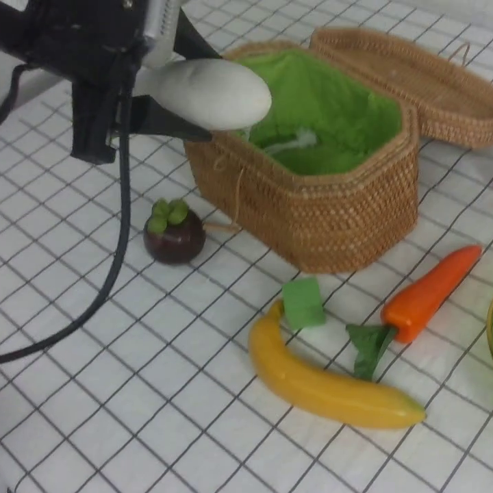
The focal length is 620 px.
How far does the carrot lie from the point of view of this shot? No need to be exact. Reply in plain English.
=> That's 57 centimetres.
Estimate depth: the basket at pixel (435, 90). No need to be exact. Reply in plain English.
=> Its depth is about 77 centimetres.
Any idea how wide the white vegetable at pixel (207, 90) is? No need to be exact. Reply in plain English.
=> About 5 centimetres, judging by the image.
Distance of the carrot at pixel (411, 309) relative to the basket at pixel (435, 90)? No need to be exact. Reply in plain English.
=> Estimated: 33 centimetres.
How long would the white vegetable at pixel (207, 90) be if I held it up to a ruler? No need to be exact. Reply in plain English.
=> I'd say 8 centimetres.
